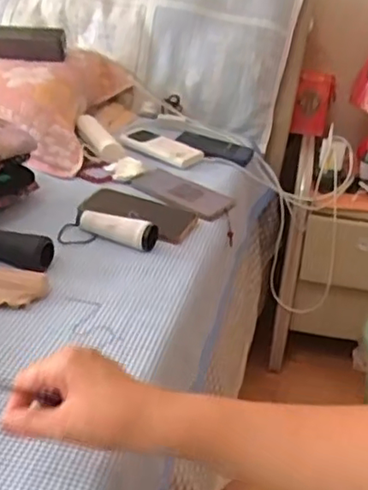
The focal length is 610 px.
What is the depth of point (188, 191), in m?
0.966
